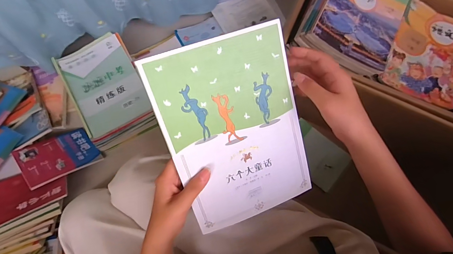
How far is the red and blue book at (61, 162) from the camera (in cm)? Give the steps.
Endpoints: (21, 173), (91, 141)
Real span ≈ 23.9 cm
Span in pixels = √((91 − 21)² + (173 − 141)²) = 77 px
Focal length ≈ 250 px
Distance from the camera = focal length × real span / span in pixels = 250 × 23.9 / 77 = 77.6 cm
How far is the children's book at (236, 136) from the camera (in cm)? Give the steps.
Endpoints: (203, 40), (256, 215)
Real span ≈ 23.0 cm
Span in pixels = √((256 − 203)² + (215 − 40)²) = 183 px
Distance from the camera = focal length × real span / span in pixels = 250 × 23.0 / 183 = 31.4 cm
